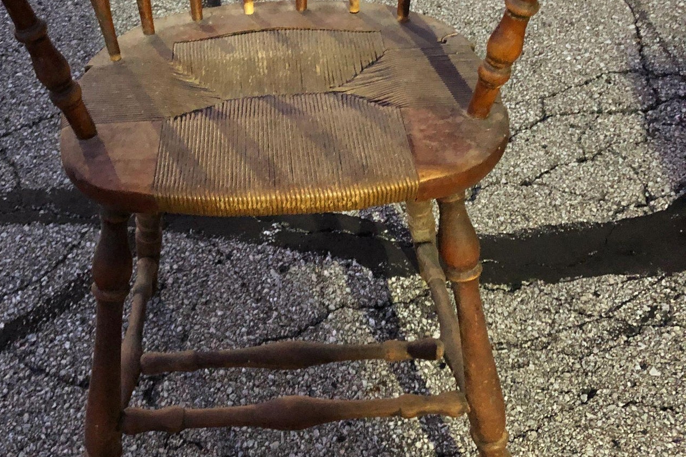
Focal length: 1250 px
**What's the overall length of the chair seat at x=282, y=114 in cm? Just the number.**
46

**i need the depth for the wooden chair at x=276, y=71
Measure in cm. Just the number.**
139

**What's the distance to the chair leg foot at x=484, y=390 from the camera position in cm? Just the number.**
132

